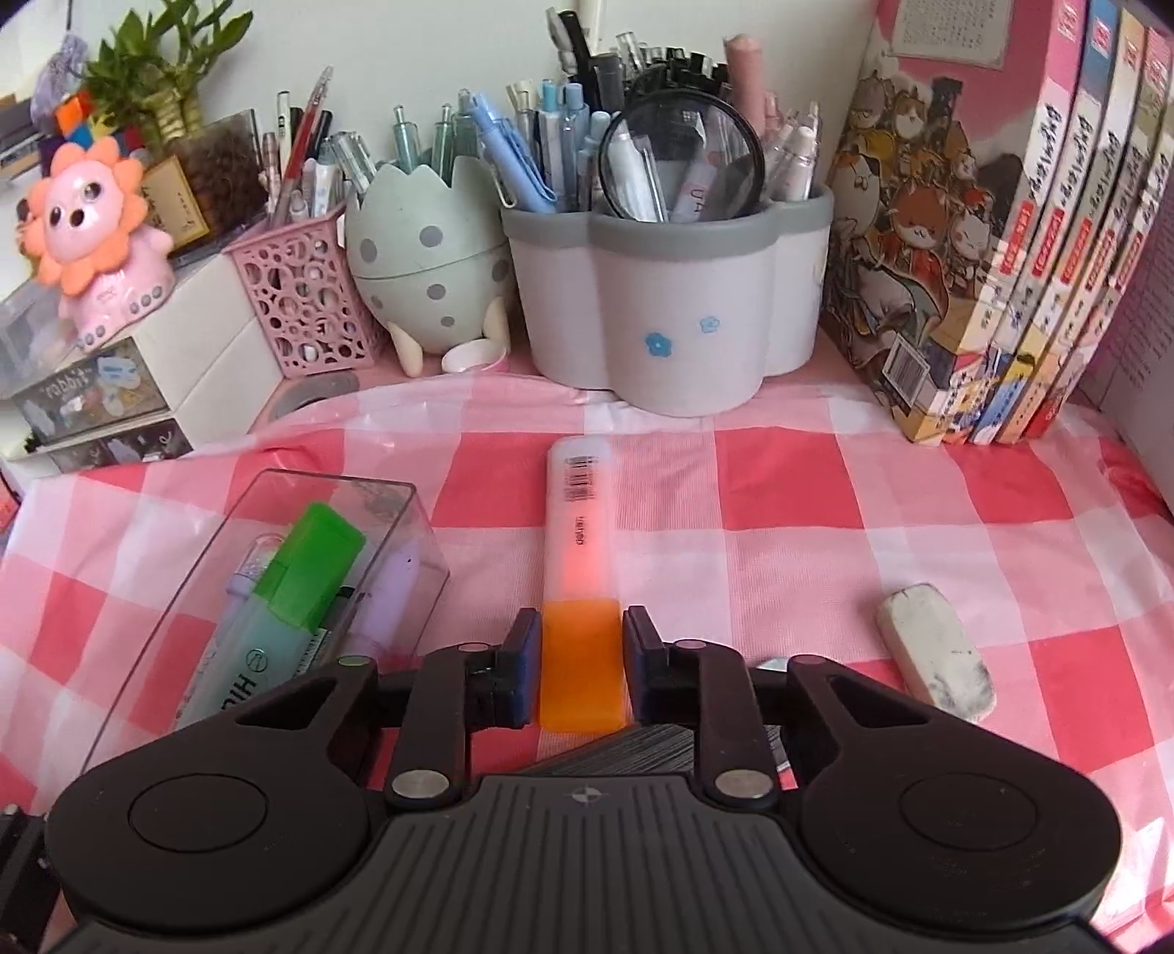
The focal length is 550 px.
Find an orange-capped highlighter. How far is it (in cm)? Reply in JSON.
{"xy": [580, 697], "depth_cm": 12.8}
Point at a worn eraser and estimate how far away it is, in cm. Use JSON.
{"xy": [943, 671], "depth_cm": 13.2}
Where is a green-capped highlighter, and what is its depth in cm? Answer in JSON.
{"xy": [275, 627], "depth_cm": 13.8}
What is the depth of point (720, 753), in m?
0.06
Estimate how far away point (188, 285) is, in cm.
21.1
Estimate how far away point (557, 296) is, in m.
0.22
